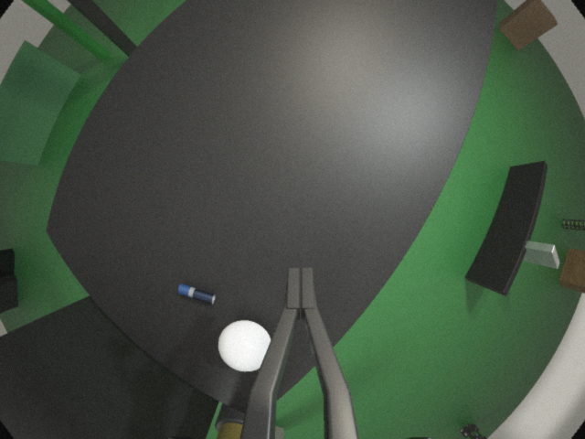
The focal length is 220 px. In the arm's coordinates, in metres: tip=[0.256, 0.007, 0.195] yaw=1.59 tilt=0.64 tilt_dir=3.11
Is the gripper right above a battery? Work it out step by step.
Battery: pixel (196, 294)
Spot straight below the gripper: (295, 243)
Offset right in the image ≈ -0.128 m
Offset up in the image ≈ -0.066 m
Image right, in the arm's axes = (cos(yaw), sin(yaw)) = (cos(1.59), sin(1.59)) = (-0.019, 1.000)
Image up, in the arm's axes = (-sin(yaw), cos(yaw)) = (-1.000, -0.019)
Move = offset right × image right + offset up × image up = -0.128 × (-0.019, 1.000) + (-0.066) × (-1.000, -0.019) = (0.068, -0.127) m
Goal = tip + move = (0.256, 0.007) + (0.068, -0.127) = (0.324, -0.120) m
Distance to move = √(0.068² + (-0.127)²) = 0.144 m
Lined up (within 0.02 m)? 0.144 ≥ 0.02, so no
